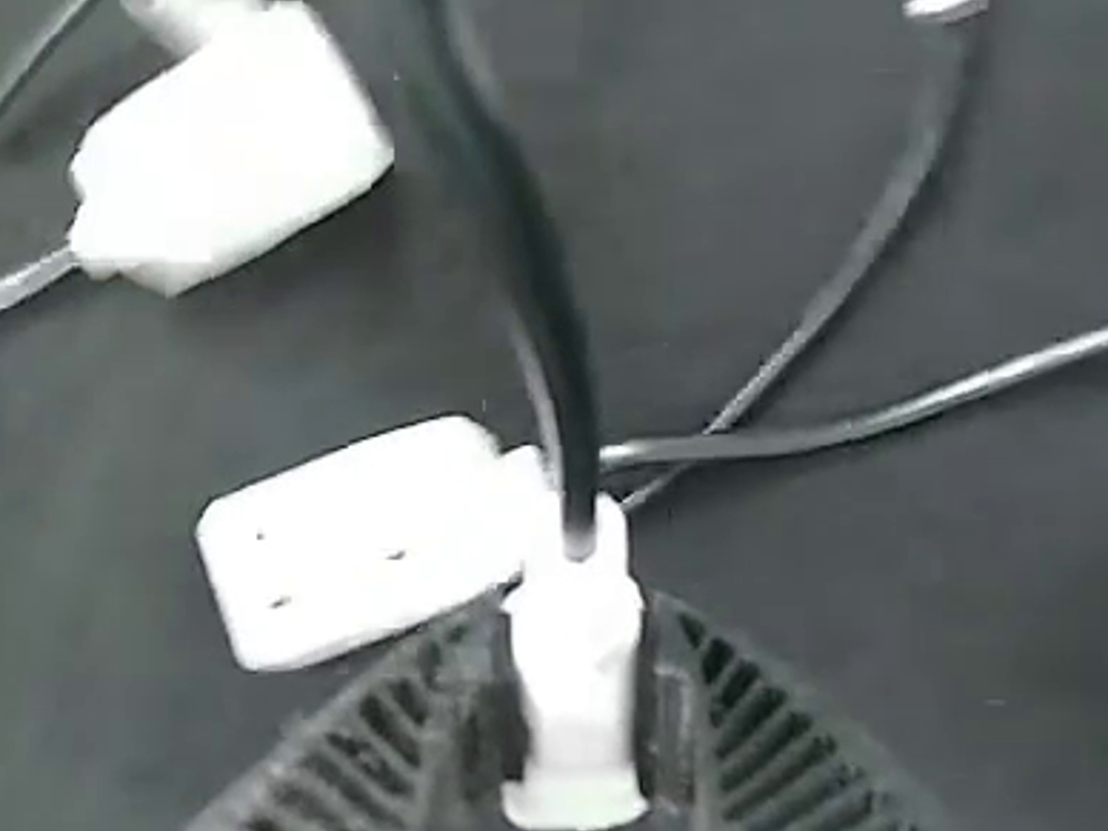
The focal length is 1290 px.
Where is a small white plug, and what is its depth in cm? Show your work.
Location: (575, 612)
Endpoints: (515, 665), (635, 665)
Size in the image = 635 − 515 = 120 px
True size ≈ 1.2 cm
Depth = focal length × true size ÷ size in the image = 1290 × 1.2 ÷ 120 = 12.9 cm
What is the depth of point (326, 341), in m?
0.243
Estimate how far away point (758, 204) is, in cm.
23.8
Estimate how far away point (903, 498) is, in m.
0.225
